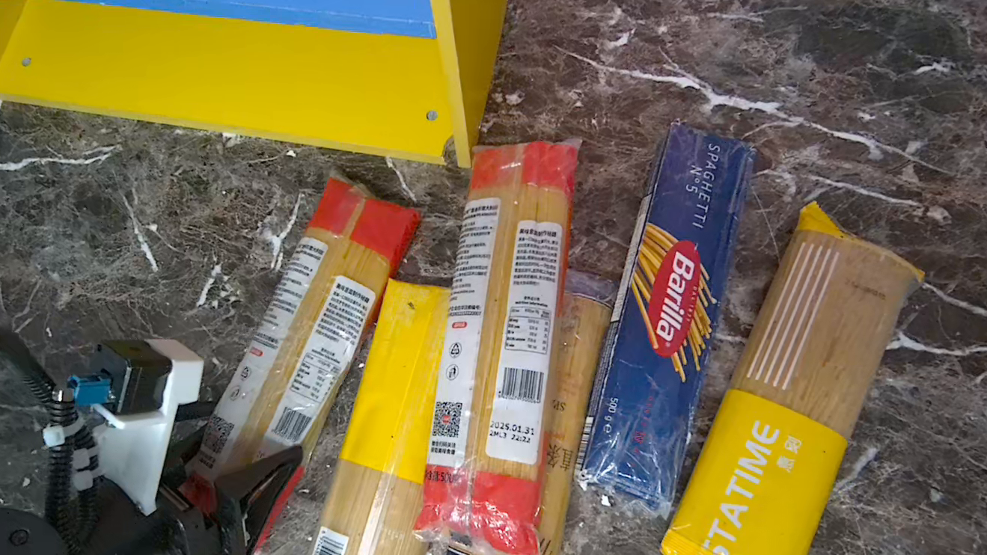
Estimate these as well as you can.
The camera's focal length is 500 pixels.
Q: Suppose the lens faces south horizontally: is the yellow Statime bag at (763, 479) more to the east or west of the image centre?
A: west
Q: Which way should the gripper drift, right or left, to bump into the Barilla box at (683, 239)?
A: right
